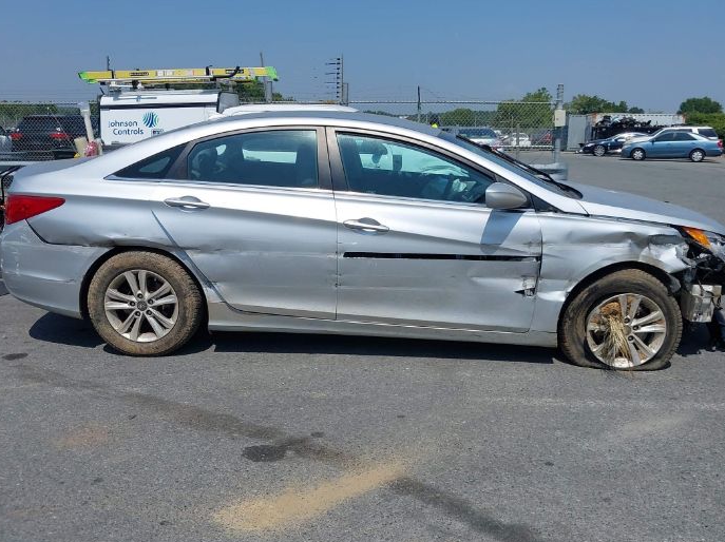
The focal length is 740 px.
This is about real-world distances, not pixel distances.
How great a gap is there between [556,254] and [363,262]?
1.21m

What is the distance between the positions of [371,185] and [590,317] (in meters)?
1.64

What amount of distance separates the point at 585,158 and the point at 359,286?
116ft

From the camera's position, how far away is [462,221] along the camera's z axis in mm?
4645

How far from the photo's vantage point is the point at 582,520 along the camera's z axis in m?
3.12

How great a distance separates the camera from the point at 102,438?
3.79m

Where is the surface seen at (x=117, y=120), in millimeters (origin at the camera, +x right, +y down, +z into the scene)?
(-4705, -2891, 14116)

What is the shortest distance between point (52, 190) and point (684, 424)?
4.16m

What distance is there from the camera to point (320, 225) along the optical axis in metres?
4.67

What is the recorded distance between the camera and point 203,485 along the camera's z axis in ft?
11.0

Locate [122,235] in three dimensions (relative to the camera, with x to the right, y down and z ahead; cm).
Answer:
(-156, -23, 479)

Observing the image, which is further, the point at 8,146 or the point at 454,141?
the point at 8,146

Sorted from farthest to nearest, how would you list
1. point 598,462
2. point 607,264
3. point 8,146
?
point 8,146
point 607,264
point 598,462

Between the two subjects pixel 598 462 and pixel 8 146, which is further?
pixel 8 146

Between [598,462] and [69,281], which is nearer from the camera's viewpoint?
[598,462]

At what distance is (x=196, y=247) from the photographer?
15.7ft

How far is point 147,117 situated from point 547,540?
12.6m

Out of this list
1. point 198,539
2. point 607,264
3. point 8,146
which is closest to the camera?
point 198,539

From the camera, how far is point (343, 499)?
128 inches

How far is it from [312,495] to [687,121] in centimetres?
5961

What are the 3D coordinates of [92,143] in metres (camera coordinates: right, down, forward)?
(-4.50, -2.12, 12.24)

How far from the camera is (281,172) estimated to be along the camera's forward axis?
4854 mm

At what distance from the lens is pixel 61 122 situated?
1910 centimetres
